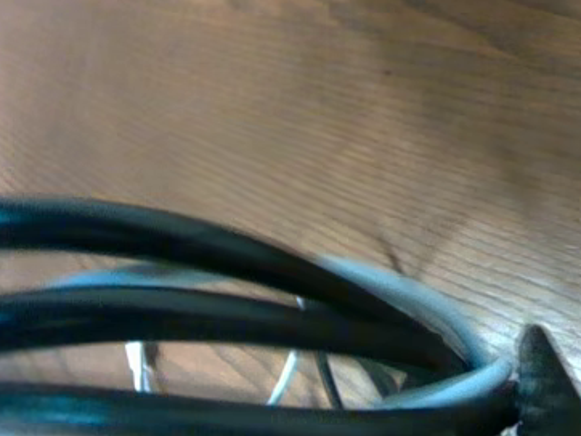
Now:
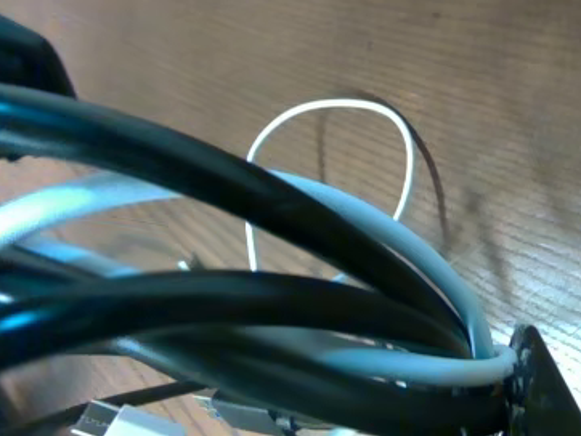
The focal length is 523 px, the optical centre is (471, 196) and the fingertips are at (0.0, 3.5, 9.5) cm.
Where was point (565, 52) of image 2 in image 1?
[507, 110]
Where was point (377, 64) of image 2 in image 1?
[331, 118]
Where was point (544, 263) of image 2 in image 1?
[492, 310]
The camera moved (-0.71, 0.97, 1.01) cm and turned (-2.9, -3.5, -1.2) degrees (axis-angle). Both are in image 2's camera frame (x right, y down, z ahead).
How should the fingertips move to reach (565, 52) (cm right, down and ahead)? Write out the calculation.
Same point in image 1: (507, 110)
Lens distortion: small
Corrected for the turn = (507, 110) rotated by (2.9, 3.5, 1.2) degrees = (542, 83)
Parallax in y = 83 - 52 = 31 px
Pixels from centre = 83 - 196 = -113 px
Depth = (focal length * move down - pixels from centre * move ahead) / parallax = (523 * 0.97 - (-113) * 1.01) / 31 = (507.31 - (-114.13)) / 31 = 621.44 / 31 = 20.0 cm
Right of the camera = (x - centre x) * depth / focal length = (565 - 471) * 20.0 / 523 = 3.6 cm
Down from the camera = (y - centre y) * depth / focal length = (52 - 196) * 20.0 / 523 = -5.5 cm
Offset = (right, down, depth) - fingertips = (3.6, -5.5, 20.0) - (0.0, 3.5, 9.5) = (3.6, -9.0, 10.5) cm
Between the fingers? no
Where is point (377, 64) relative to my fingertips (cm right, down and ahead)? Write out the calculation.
Same point in image 1: (331, 118)
Lens distortion: small
Corrected for the turn = (331, 118) rotated by (2.9, 3.5, 1.2) degrees = (366, 89)
Parallax in y = 89 - 64 = 25 px
Pixels from centre = 89 - 196 = -107 px
Depth = (focal length * move down - pixels from centre * move ahead) / parallax = (523 * 0.97 - (-107) * 1.01) / 25 = (507.31 - (-108.07)) / 25 = 615.38 / 25 = 24.6 cm
Right of the camera = (x - centre x) * depth / focal length = (377 - 471) * 24.6 / 523 = -4.4 cm
Down from the camera = (y - centre y) * depth / focal length = (64 - 196) * 24.6 / 523 = -6.2 cm
Offset = (right, down, depth) - fingertips = (-4.4, -6.2, 24.6) - (0.0, 3.5, 9.5) = (-4.4, -9.7, 15.1) cm
Between the fingers? no
